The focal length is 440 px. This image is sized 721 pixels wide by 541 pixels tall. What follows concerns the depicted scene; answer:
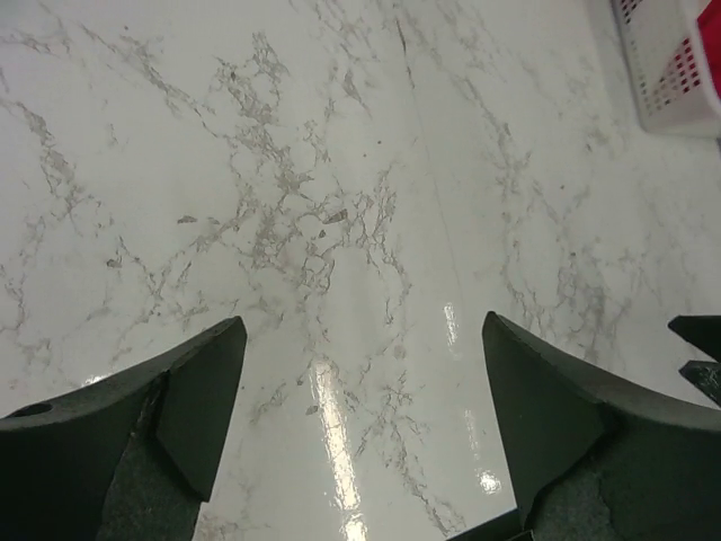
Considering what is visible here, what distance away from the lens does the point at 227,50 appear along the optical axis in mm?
391

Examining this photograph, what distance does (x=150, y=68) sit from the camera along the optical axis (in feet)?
1.189

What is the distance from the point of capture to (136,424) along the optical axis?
0.080 meters

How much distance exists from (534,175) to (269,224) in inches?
12.23

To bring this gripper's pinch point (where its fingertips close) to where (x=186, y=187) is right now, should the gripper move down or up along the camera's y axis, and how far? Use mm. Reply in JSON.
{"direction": "up", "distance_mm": 87}

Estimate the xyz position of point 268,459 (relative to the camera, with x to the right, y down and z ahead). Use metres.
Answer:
(-0.076, 0.145, 0.342)

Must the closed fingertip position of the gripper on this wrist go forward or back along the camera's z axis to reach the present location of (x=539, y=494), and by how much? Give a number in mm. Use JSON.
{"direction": "back", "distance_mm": 48}

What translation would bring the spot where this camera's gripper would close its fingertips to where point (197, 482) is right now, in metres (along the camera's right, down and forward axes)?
(-0.040, 0.033, -0.042)

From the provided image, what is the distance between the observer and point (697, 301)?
573mm

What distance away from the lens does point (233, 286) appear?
356 millimetres

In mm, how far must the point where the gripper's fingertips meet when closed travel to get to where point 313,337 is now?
230

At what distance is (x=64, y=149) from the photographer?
327 mm

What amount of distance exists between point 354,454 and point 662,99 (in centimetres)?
57.3

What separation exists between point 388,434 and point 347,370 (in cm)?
6.7

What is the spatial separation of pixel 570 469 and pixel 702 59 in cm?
61.2

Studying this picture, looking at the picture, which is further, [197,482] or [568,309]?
[568,309]

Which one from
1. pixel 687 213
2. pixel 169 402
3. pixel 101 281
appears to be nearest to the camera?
pixel 169 402

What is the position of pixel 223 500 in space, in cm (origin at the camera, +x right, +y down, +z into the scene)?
(-10.6, 16.9, 32.4)

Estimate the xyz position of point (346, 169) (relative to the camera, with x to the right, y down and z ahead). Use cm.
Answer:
(-1.9, -9.6, 41.4)

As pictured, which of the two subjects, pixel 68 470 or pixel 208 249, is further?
pixel 208 249

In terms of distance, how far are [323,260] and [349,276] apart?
27 millimetres

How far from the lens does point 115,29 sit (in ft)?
1.173

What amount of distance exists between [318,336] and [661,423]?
0.325 meters

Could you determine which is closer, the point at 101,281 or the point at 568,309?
the point at 101,281

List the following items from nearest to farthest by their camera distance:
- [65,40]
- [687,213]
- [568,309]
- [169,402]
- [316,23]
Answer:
[169,402] < [65,40] < [316,23] < [568,309] < [687,213]

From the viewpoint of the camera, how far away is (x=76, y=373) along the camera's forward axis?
0.304 m

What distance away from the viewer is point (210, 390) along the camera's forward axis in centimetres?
11.6
